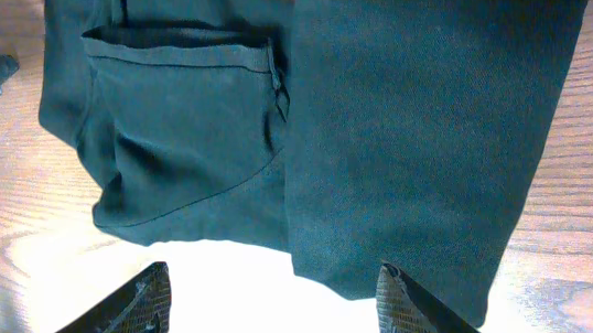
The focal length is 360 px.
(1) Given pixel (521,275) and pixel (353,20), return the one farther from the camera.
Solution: Pixel (521,275)
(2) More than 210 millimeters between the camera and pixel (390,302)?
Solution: No
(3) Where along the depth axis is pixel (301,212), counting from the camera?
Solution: 210 millimeters
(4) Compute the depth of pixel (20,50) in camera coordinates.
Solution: 308 millimeters
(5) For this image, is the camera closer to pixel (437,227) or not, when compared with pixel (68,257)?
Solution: Yes
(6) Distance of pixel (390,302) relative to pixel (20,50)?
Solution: 380 millimeters
